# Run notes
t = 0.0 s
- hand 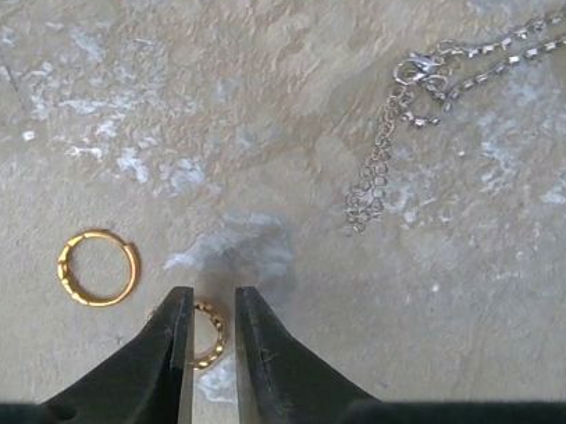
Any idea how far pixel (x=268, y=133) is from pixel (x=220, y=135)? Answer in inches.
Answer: approx. 0.5 inches
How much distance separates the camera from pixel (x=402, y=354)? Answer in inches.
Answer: approx. 6.4 inches
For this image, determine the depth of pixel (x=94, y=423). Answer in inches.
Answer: approx. 2.6 inches
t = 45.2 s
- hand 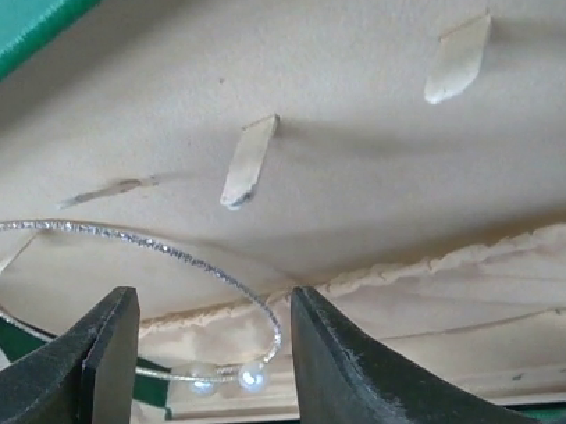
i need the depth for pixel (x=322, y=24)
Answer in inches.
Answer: approx. 3.8 inches
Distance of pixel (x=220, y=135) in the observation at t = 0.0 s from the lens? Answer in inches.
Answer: approx. 5.9 inches
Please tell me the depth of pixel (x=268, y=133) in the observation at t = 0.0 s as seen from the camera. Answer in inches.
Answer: approx. 5.9 inches
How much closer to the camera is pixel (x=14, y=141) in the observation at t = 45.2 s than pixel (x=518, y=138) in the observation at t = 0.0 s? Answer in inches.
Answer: 1.1 inches
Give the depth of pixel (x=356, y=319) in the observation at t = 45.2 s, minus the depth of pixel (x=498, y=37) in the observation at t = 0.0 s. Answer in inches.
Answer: 1.8 inches
